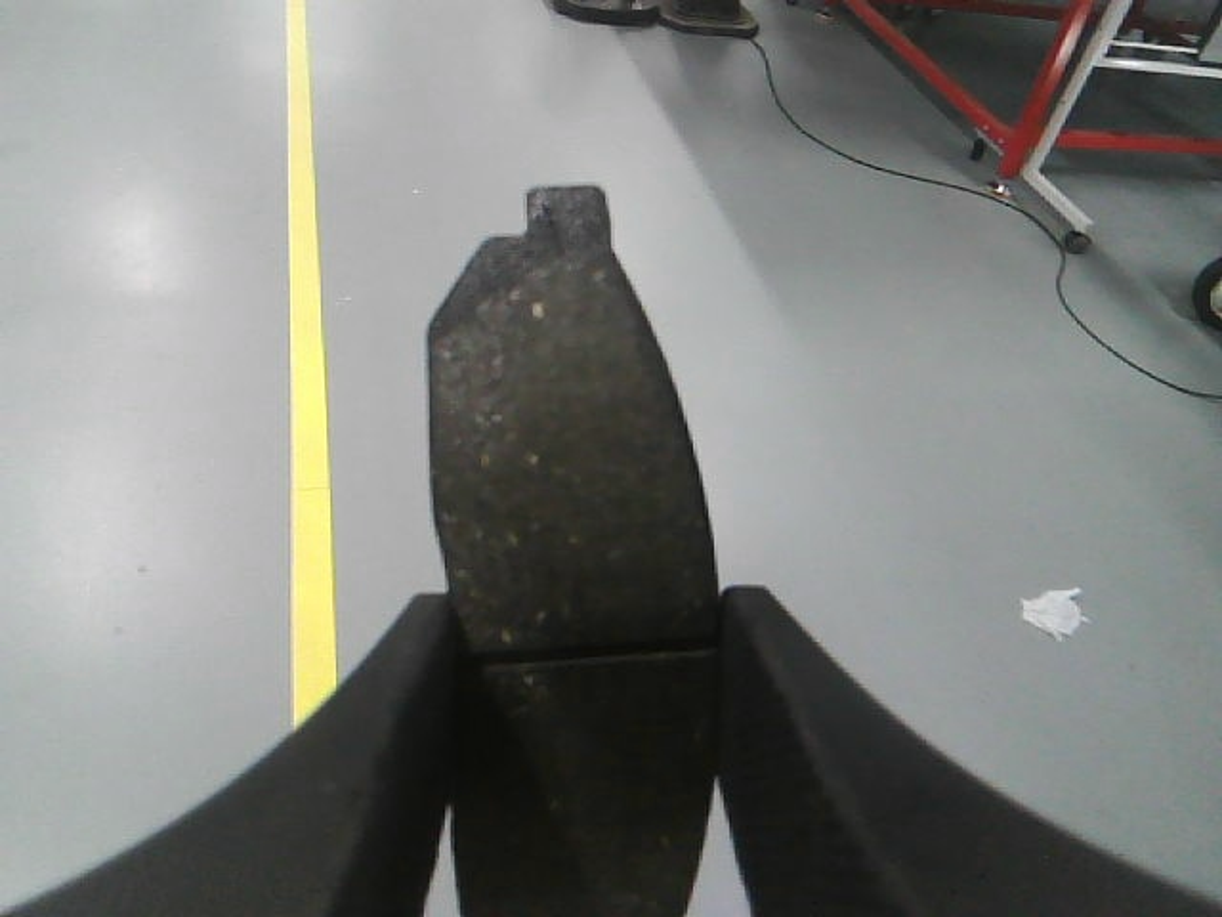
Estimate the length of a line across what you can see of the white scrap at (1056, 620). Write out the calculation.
Physical size ≈ 8.1 cm
Endpoints: (1048, 591), (1061, 639)
Size in pixels = √((1061 − 1048)² + (639 − 591)²) = 50 px
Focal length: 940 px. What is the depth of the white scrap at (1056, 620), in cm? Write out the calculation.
Depth = focal length × physical size ÷ size in pixels = 940 × 8.1 ÷ 50 = 152.3 cm
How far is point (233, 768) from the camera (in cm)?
107.0
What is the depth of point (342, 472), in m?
1.46
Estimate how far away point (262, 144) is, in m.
2.16
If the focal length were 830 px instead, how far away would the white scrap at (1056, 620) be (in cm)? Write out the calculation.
Depth = focal length × physical size ÷ size in pixels = 830 × 8.1 ÷ 50 = 134.5 cm
